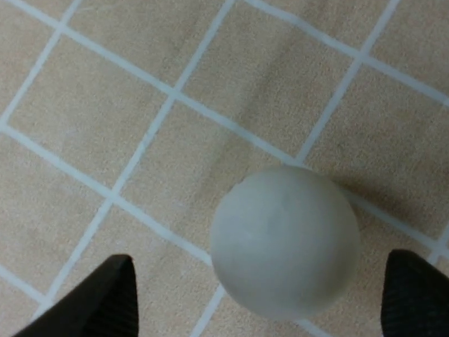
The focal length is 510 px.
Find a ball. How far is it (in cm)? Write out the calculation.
Position in the image: (283, 230)
Endpoints: (284, 165), (284, 319)
Apparent size = 319 - 165 = 154 px
Actual size ≈ 3.8 cm
Distance from the camera = focal length × actual size / apparent size = 510 × 3.8 / 154 = 12.6 cm
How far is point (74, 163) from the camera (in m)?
0.170
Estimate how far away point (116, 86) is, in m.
0.172
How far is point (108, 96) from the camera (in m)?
0.171
